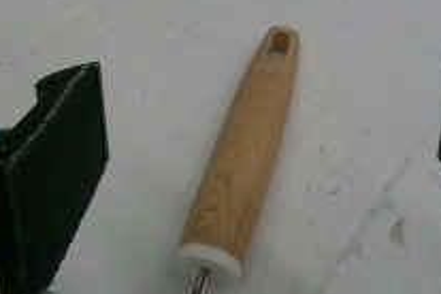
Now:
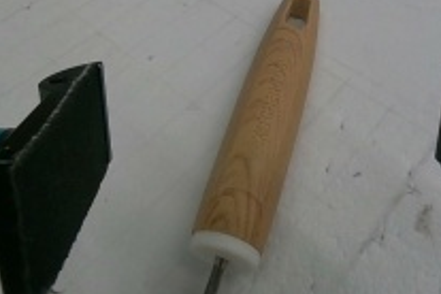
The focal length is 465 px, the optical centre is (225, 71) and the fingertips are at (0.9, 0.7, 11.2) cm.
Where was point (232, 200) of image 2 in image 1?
[214, 215]
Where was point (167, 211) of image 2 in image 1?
[157, 232]
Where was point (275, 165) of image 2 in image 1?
[255, 183]
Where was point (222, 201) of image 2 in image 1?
[205, 216]
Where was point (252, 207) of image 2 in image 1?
[232, 221]
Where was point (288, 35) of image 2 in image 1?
[268, 66]
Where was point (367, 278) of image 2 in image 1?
[345, 286]
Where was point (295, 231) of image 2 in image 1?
[276, 245]
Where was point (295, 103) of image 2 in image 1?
[274, 127]
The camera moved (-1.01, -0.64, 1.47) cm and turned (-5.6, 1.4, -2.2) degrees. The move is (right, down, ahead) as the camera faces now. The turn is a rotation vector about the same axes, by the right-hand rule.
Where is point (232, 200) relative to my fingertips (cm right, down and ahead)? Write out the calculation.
Match in image 1: (214, 215)
Lens distortion: small
Without the rotation = (214, 215) rotated by (5.6, -1.4, 2.2) degrees = (198, 166)
Shift in x = 198 - 232 = -34 px
Pixels from centre = 198 - 225 = -27 px
Depth = (focal length × move right - pixels from centre × move ahead) / shift = (465 × (-1.01) - (-27) × 1.47) / (-34) = (-469.65 - (-39.69)) / (-34) = -429.96 / (-34) = 12.6 cm
Right of the camera = (x - centre x) × depth / focal length = (232 - 225) × 12.6 / 465 = 0.2 cm
Down from the camera = (y - centre y) × depth / focal length = (200 - 71) × 12.6 / 465 = 3.5 cm
Offset = (right, down, depth) - fingertips = (0.2, 3.5, 12.6) - (0.9, 0.7, 11.2) = (-0.7, 2.8, 1.4) cm
Between the fingers? no
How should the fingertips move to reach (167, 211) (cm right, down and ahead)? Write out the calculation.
Match in image 1: (157, 232)
Lens distortion: small
Without the rotation = (157, 232) rotated by (5.6, -1.4, 2.2) degrees = (142, 180)
Shift in y = 180 - 211 = -31 px
Pixels from centre = 180 - 71 = 109 px
Depth = (focal length × move down - pixels from centre × move ahead) / shift = (465 × (-0.64) - 109 × 1.47) / (-31) = (-297.6 - 160.23) / (-31) = -457.83 / (-31) = 14.8 cm
Right of the camera = (x - centre x) × depth / focal length = (167 - 225) × 14.8 / 465 = -1.8 cm
Down from the camera = (y - centre y) × depth / focal length = (211 - 71) × 14.8 / 465 = 4.5 cm
Offset = (right, down, depth) - fingertips = (-1.8, 4.5, 14.8) - (0.9, 0.7, 11.2) = (-2.7, 3.8, 3.6) cm
Between the fingers? no
